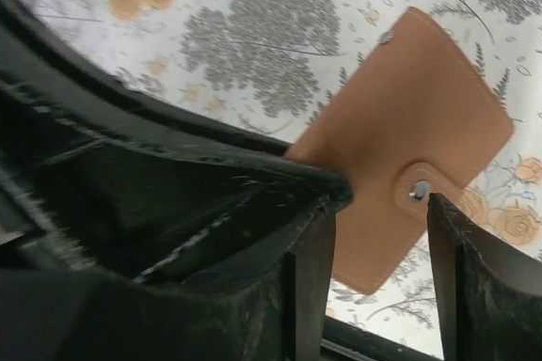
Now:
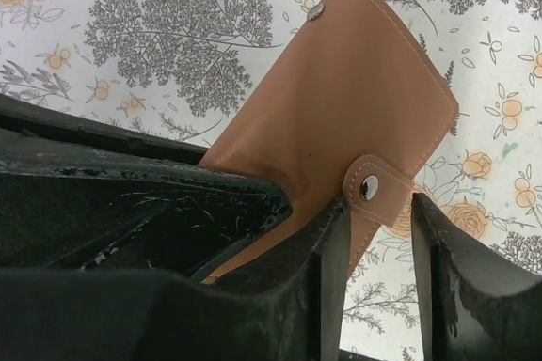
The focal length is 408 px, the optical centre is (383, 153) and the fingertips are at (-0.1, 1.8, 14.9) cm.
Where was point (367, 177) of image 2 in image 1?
[418, 181]
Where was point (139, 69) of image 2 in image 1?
[223, 74]
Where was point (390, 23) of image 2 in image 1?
[450, 49]
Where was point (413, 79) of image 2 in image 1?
[468, 97]
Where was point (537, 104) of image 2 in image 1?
out of view
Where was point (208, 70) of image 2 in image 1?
[281, 76]
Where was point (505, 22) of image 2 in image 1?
out of view
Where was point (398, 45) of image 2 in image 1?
[456, 69]
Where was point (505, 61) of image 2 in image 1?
out of view
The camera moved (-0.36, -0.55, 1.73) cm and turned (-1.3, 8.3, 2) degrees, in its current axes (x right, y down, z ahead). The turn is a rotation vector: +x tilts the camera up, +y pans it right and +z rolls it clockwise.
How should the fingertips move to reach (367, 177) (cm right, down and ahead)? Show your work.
Same point in image 1: (418, 181)
Lens distortion: small
Corrected for the turn = (418, 181) rotated by (1.3, -8.3, -2) degrees = (360, 171)
Parallax in x = 360 − 367 = -7 px, too small to triangulate
Depth by eye ≈ 14.3 cm
Right of the camera = (x − centre x) × depth ÷ focal length = (367 − 383) × 14.3 ÷ 408 = -0.6 cm
Down from the camera = (y − centre y) × depth ÷ focal length = (177 − 153) × 14.3 ÷ 408 = 0.8 cm
Offset = (right, down, depth) − fingertips = (-0.6, 0.8, 14.3) − (-0.1, 1.8, 14.9) = (-0.5, -1.0, -0.6) cm
Between the fingers? maybe
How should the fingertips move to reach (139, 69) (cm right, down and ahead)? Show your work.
Same point in image 1: (223, 74)
Lens distortion: small
Corrected for the turn = (223, 74) rotated by (1.3, -8.3, -2) degrees = (146, 65)
Parallax in x = 146 − 139 = 7 px, too small to triangulate
Depth by eye ≈ 30.8 cm
Right of the camera ≈ -18.6 cm
Down from the camera ≈ -6.4 cm
Offset = (right, down, depth) − fingertips = (-18.6, -6.4, 30.8) − (-0.1, 1.8, 14.9) = (-18.5, -8.2, 15.9) cm
Between the fingers? no
